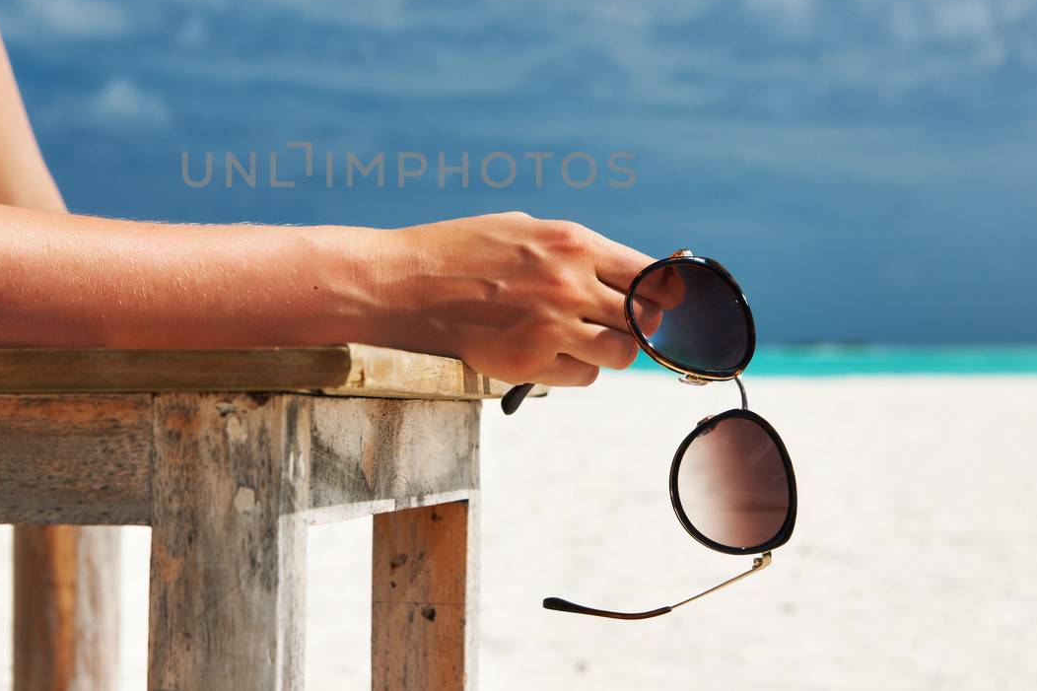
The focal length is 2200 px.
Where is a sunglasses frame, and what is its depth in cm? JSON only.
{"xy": [694, 433], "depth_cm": 86.0}
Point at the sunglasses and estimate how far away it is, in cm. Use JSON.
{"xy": [725, 443], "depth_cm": 85.8}
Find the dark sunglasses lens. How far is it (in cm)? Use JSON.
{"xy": [735, 483], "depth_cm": 85.7}
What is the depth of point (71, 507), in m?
0.737
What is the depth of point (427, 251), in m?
0.804
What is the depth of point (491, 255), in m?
0.803
